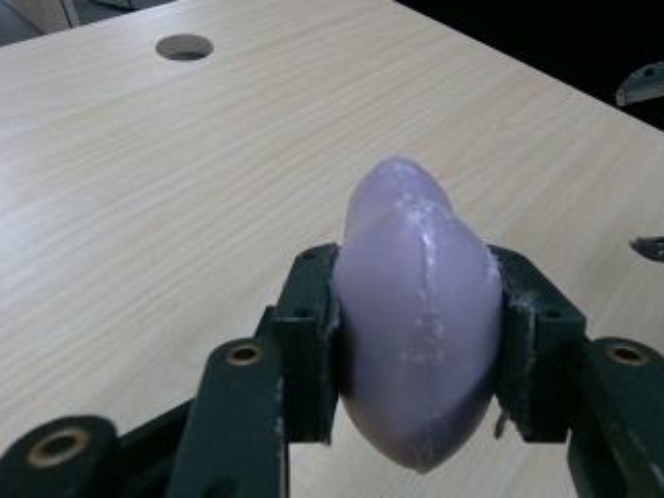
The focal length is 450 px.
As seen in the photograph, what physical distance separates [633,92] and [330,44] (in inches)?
14.00

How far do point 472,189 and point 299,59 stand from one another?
0.223 m

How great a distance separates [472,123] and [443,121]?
1.03 inches

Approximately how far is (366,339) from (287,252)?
0.206 m

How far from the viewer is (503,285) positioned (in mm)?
83

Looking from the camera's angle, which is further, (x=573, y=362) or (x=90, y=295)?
(x=90, y=295)

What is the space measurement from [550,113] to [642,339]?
24.4 centimetres

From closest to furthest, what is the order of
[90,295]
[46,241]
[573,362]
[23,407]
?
[573,362] < [23,407] < [90,295] < [46,241]

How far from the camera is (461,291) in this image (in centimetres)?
7.4

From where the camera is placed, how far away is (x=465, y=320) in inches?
2.90

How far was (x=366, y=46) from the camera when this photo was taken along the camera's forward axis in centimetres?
46.9

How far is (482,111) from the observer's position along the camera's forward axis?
40.4cm

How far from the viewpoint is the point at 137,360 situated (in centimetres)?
23.0

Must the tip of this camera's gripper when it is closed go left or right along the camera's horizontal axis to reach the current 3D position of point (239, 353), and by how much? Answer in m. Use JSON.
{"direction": "left", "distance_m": 0.034}

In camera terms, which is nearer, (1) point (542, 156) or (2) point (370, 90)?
(1) point (542, 156)

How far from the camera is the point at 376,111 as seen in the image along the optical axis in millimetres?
390

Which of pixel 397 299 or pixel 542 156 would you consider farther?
pixel 542 156

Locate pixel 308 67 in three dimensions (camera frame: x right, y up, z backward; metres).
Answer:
(-0.022, 0.172, -0.431)

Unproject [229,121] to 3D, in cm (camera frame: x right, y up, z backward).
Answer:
(-8.0, 10.1, -36.4)

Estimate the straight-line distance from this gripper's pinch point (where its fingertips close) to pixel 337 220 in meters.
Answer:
0.190

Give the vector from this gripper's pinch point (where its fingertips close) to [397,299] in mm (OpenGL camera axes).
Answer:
(-9, -1, 39)

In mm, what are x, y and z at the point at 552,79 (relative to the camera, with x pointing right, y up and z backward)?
(234, 179, -455)

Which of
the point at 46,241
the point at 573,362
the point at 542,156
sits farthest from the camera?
the point at 542,156

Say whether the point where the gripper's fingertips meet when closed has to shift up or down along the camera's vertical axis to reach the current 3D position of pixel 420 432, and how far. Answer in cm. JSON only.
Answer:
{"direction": "down", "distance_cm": 2.3}

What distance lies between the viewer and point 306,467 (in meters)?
0.200

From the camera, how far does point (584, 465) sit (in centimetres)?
6.5
